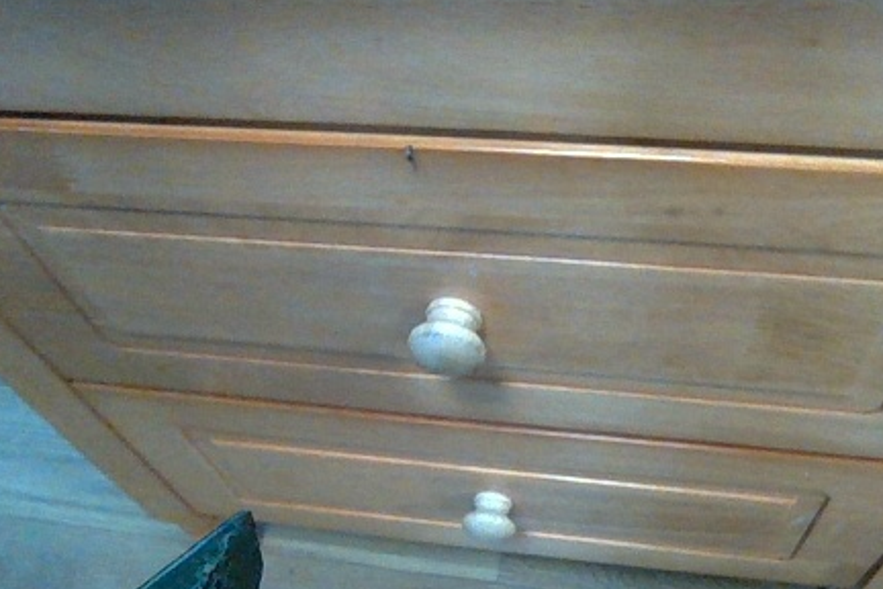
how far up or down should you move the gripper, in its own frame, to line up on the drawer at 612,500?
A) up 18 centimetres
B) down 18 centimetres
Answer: B
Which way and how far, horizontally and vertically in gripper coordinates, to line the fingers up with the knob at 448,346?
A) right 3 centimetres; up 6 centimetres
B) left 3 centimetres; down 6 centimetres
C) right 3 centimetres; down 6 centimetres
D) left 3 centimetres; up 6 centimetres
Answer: B
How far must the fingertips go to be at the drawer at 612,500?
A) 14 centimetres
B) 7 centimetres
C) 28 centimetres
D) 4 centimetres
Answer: C
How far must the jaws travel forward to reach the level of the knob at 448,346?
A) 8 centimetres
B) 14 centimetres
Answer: B
